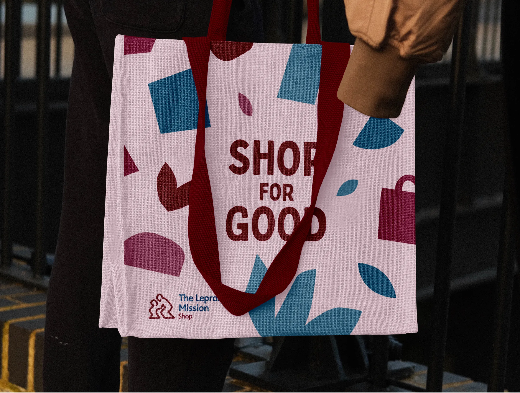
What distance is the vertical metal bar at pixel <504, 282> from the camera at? ~173 centimetres
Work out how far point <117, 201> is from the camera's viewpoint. ~150 centimetres
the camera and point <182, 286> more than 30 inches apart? yes
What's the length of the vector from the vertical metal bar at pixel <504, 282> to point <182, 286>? ~56 centimetres
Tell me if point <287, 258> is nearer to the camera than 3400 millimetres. yes
